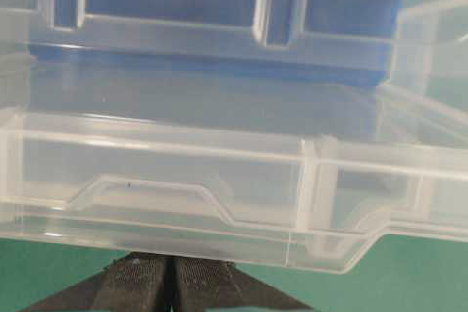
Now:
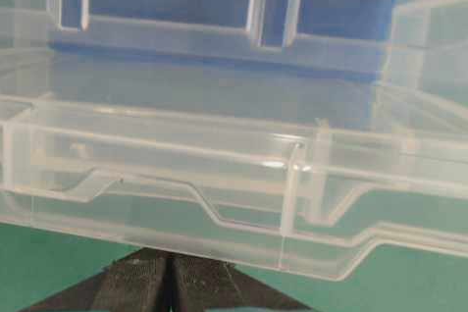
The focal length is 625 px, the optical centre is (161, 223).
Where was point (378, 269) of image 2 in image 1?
[385, 287]
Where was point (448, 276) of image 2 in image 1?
[460, 294]
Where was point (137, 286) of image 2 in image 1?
on the gripper
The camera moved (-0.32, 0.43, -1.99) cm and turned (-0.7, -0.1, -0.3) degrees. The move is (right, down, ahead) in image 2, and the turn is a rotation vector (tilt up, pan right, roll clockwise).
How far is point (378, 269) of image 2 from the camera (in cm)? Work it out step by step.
Match in image 1: (385, 287)
Lens distortion: small
Without the rotation = (385, 287) rotated by (0.7, 0.1, 0.3) degrees = (386, 281)
Parallax in y = 281 − 269 = 12 px
Pixels from centre = 281 − 223 = 58 px
Depth = (focal length × move down − pixels from centre × move ahead) ÷ parallax = (625 × 0.43 − 58 × (-1.99)) ÷ 12 = (268.75 − (-115.42)) ÷ 12 = 384.17 ÷ 12 = 32.0 cm
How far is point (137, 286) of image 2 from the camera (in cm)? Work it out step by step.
Match in image 1: it moves with the camera, so can't triangulate
Estimated depth ≈ 10.6 cm
